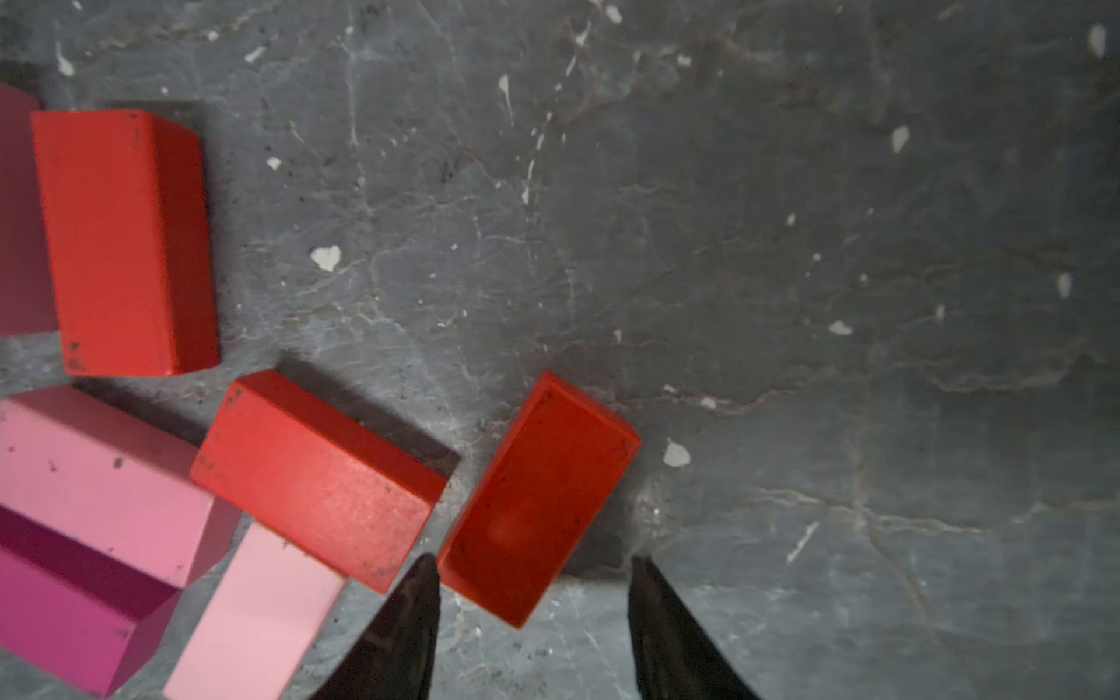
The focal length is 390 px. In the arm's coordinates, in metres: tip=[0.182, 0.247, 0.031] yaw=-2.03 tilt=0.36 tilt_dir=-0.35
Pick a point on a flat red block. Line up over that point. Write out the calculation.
Flat red block: pixel (540, 496)
Going straight down, the gripper lands at: (543, 551)
Offset right in the picture ≈ 0.000 m
Offset up in the picture ≈ 0.014 m
Picture right, in the arm's axes = (cos(yaw), sin(yaw)) = (cos(-2.03), sin(-2.03)) = (-0.443, -0.896)
Picture up, in the arm's axes = (-sin(yaw), cos(yaw)) = (0.896, -0.443)
Move = offset right × picture right + offset up × picture up = 0.000 × (-0.443, -0.896) + 0.014 × (0.896, -0.443) = (0.013, -0.006) m
New position = tip + move = (0.182, 0.247) + (0.013, -0.006) = (0.195, 0.241) m
Distance to move = √(0.013² + (-0.006)²) = 0.014 m
Lined up before the move (within 0.02 m)? 0.014 < 0.02, so yes
